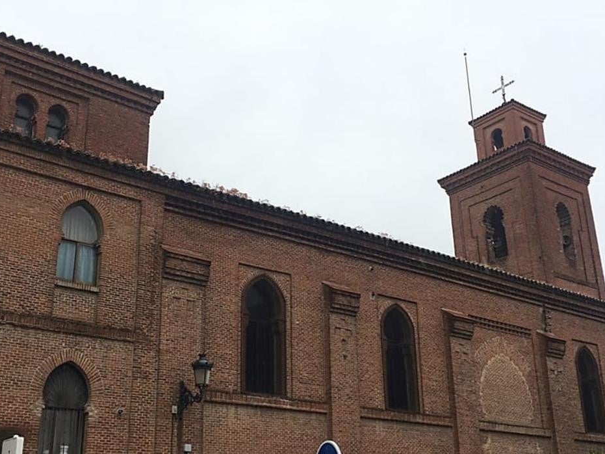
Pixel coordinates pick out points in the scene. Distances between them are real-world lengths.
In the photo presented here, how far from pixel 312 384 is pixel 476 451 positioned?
17.9 feet

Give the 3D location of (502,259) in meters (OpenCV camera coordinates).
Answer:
(7.69, 1.27, 30.75)

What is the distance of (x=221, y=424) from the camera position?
52.6ft

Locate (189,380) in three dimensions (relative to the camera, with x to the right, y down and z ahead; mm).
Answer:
(-2264, 3078, 15712)

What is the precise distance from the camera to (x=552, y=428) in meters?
23.0

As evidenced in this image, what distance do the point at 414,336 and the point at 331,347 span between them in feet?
10.2

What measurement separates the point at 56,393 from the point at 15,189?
12.6ft

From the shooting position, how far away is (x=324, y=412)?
1783cm

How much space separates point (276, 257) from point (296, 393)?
3.12 meters

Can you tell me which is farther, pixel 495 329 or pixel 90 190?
pixel 495 329

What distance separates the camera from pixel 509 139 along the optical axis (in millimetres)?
32038

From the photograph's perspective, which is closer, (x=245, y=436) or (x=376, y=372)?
(x=245, y=436)

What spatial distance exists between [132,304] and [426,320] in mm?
8776

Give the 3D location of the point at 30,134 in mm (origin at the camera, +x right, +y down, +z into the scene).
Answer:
(-6504, -2197, 18603)

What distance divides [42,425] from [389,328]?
9682 mm

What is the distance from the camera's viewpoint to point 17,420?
43.4 ft

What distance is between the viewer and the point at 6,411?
13.1 m

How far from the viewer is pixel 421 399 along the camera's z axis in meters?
20.1

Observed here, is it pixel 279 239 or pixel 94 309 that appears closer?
pixel 94 309

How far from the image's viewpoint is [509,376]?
22.6 meters

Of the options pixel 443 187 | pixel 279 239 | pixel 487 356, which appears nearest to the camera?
pixel 279 239

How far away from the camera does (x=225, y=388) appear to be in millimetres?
16402

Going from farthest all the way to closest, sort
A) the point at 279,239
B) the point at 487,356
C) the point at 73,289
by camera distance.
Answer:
1. the point at 487,356
2. the point at 279,239
3. the point at 73,289
